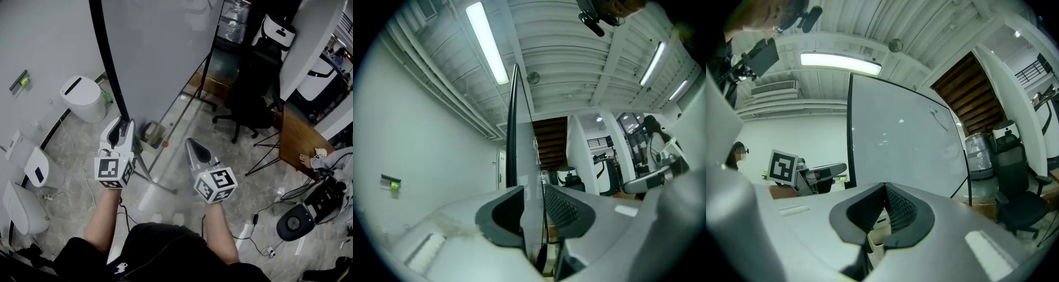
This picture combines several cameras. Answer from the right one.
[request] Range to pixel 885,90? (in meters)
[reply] around 0.54 m
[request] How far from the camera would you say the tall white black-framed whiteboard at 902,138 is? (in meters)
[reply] around 0.46 m
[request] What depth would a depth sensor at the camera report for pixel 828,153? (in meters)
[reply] around 1.78 m
